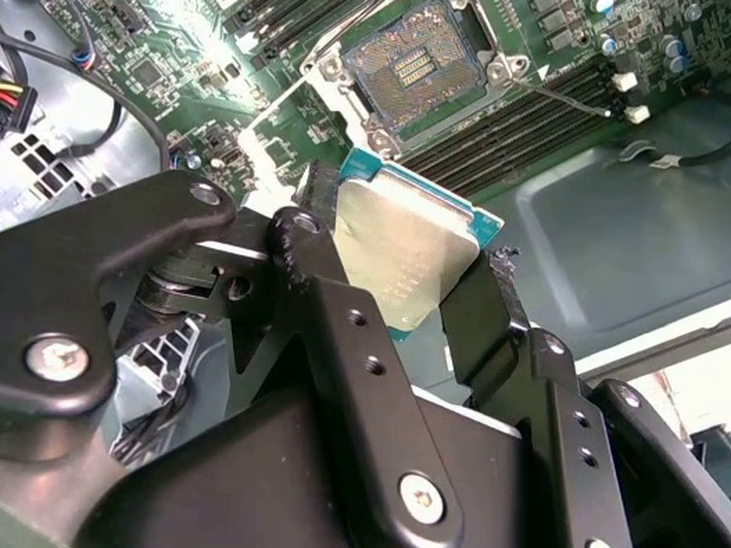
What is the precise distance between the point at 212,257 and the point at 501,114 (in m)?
0.23

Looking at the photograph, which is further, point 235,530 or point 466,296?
point 466,296

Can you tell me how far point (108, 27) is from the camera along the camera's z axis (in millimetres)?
274

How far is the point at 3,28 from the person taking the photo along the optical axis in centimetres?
28.0

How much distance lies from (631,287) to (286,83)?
0.20 m

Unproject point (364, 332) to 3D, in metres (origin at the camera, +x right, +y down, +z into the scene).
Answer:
(0.000, 0.009, 0.087)

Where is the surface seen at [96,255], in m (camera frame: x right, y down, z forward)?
(-0.039, -0.003, 0.079)

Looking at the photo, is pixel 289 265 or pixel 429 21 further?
pixel 429 21

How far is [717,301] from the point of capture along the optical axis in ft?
0.65

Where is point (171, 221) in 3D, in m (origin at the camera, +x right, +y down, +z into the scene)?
(-0.034, -0.009, 0.095)

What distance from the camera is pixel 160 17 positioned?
27.1 centimetres

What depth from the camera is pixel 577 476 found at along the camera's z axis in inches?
3.18

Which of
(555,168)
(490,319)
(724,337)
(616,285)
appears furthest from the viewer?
(555,168)

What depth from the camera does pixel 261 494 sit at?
0.06m

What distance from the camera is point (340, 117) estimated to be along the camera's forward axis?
29.9cm

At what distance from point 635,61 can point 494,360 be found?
220mm

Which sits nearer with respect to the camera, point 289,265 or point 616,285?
point 289,265

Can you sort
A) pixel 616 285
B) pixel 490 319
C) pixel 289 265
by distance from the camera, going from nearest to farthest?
1. pixel 289 265
2. pixel 490 319
3. pixel 616 285

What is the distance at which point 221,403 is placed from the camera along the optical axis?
13.34 inches

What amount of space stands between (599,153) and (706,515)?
0.25 metres

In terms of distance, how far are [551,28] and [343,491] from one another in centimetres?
26.7

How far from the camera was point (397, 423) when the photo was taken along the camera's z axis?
73 millimetres

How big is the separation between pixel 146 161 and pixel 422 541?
0.32 m
